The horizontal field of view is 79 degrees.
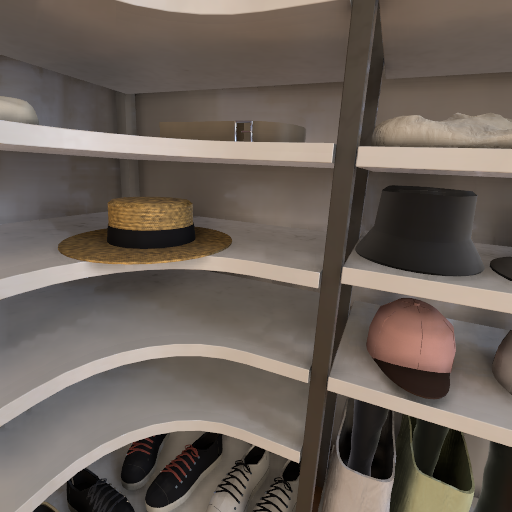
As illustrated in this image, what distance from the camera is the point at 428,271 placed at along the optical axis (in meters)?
0.500

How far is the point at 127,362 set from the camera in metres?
0.626

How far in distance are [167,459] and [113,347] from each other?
59.3cm

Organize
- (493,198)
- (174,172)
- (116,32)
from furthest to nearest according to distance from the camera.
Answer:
(174,172)
(493,198)
(116,32)

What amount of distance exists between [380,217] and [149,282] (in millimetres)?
719

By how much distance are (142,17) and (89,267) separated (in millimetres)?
431

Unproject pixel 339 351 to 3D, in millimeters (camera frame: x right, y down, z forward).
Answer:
(178, 203, 661)

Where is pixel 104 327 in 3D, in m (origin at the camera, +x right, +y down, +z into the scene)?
(-0.343, 0.162, 0.705)

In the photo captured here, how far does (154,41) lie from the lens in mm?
618

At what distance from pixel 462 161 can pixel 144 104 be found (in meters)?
1.067

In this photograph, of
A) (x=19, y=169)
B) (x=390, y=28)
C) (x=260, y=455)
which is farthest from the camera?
(x=260, y=455)

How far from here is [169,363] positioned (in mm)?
909

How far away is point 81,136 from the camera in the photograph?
0.487 meters

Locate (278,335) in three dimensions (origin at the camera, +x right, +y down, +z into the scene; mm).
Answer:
(51, 181, 709)

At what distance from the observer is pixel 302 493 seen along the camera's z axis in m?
0.672

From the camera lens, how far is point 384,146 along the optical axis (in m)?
0.499

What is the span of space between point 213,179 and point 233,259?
56.7cm

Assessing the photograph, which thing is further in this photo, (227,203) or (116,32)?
(227,203)

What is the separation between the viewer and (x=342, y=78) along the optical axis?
793 mm

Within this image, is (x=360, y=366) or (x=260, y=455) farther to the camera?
(x=260, y=455)

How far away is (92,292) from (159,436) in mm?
521

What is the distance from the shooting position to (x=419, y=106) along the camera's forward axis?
0.799m

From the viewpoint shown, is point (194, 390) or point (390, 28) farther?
point (194, 390)
